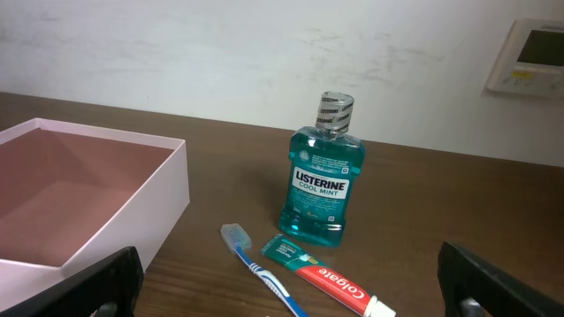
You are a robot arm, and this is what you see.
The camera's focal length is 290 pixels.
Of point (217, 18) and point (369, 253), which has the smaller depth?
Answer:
Point (369, 253), it seems.
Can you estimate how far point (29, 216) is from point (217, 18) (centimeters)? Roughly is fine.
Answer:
The distance is about 43 centimeters.
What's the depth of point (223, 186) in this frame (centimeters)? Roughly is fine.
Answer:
About 42 centimeters.
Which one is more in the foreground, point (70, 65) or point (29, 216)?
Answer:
point (29, 216)
